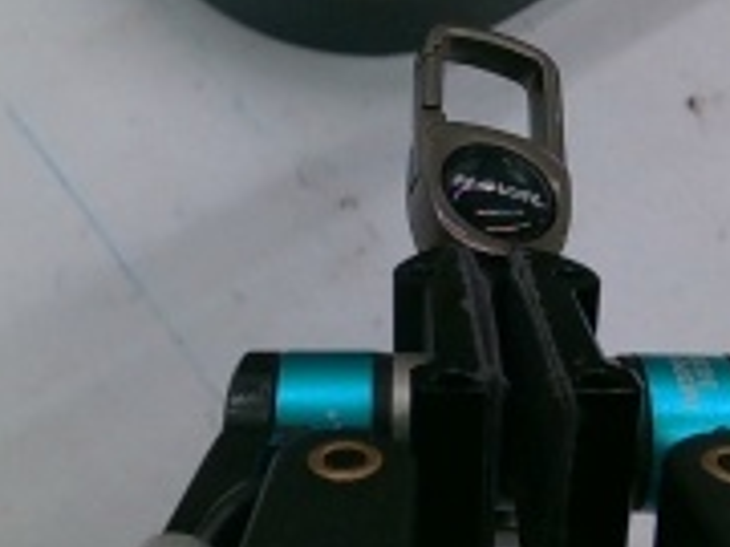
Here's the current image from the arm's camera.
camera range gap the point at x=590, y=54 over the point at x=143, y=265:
4 cm.
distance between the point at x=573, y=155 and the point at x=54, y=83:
15 cm.
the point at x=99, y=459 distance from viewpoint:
22 cm.
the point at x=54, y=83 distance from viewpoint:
25 cm.
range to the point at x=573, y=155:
26 cm.
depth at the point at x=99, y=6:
26 cm.
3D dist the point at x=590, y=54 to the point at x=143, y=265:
15 cm.
